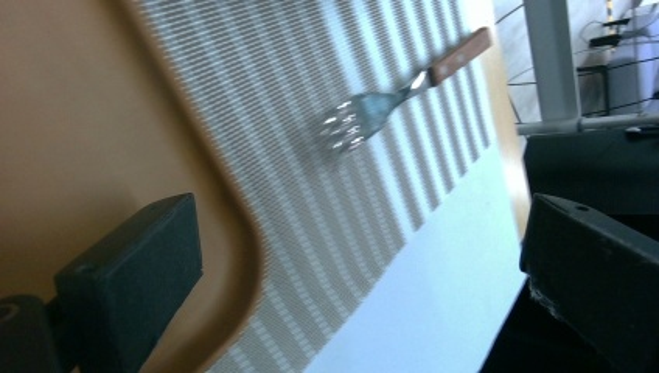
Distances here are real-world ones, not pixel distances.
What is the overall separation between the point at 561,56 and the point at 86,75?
184.6 cm

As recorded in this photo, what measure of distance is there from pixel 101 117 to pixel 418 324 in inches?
8.48

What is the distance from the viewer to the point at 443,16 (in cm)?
22.3

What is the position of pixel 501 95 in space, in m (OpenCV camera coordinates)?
(0.161, -0.084, 0.313)

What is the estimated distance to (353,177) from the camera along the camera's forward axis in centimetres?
17.7

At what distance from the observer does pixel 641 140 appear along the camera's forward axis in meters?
1.636

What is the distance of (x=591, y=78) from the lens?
115.99 inches

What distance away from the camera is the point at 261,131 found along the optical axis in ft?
0.456

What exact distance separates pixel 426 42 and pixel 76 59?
0.607 ft

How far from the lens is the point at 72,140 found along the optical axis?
0.314 ft

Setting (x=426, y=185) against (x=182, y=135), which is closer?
(x=182, y=135)

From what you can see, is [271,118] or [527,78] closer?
[271,118]

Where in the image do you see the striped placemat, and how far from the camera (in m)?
(311, 218), 0.160 m

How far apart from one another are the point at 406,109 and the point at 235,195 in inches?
4.94

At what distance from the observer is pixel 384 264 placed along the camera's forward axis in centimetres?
20.0

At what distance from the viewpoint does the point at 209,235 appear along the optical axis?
4.86 inches

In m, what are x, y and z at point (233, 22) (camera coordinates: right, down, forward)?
(-0.036, -0.062, 0.128)

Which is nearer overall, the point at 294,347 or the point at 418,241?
the point at 294,347

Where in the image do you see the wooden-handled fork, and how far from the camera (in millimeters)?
[389,101], 186 millimeters
